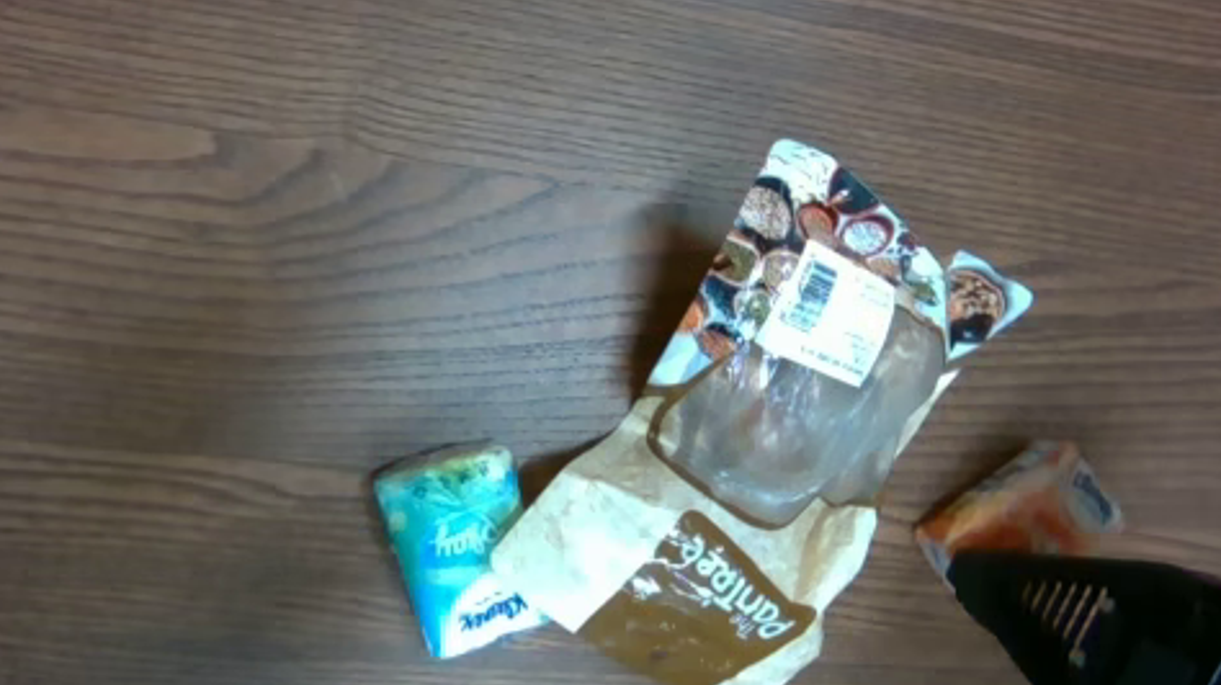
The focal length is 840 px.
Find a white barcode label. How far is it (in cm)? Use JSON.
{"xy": [823, 330], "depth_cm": 29.6}
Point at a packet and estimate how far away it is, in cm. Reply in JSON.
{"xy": [686, 547], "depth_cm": 30.5}
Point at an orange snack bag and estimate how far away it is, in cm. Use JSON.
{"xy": [1041, 511], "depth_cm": 35.6}
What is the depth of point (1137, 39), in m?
0.37
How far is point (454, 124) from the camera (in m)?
0.33
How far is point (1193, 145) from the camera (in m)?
0.39
